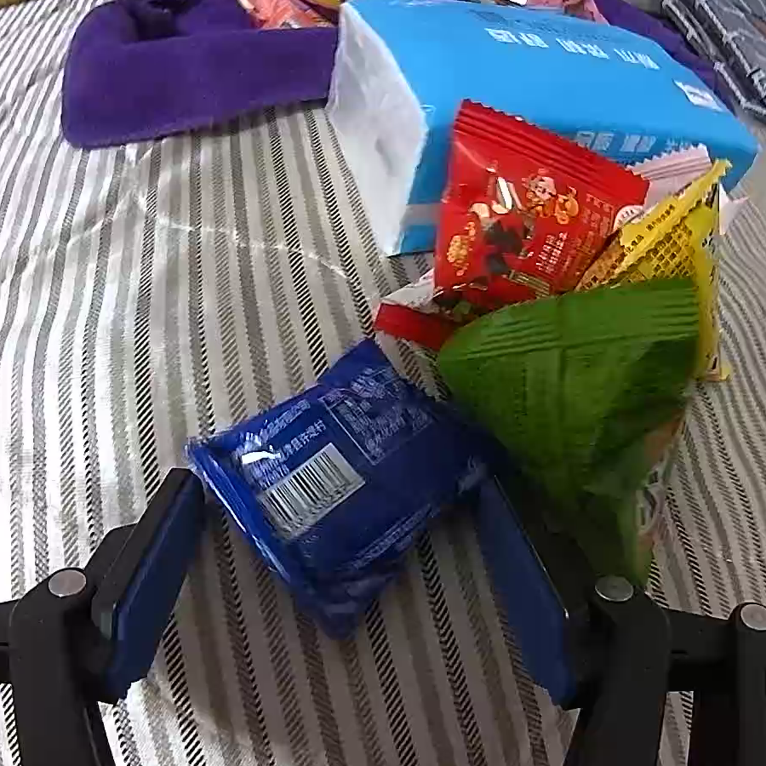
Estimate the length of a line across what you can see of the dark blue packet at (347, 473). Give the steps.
Real size ≈ 5.3 cm
Edge pixels: (256, 548), (436, 401)
Size in pixels = √((436 - 256)² + (548 - 401)²) = 232 px
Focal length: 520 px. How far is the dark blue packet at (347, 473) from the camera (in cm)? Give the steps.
Distance from the camera = focal length × real size / size in pixels = 520 × 5.3 / 232 = 11.9 cm
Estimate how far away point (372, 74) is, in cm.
15.0
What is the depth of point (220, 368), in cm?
14.1
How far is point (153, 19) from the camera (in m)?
0.202
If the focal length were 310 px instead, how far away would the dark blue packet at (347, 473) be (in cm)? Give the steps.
Distance from the camera = focal length × real size / size in pixels = 310 × 5.3 / 232 = 7.1 cm
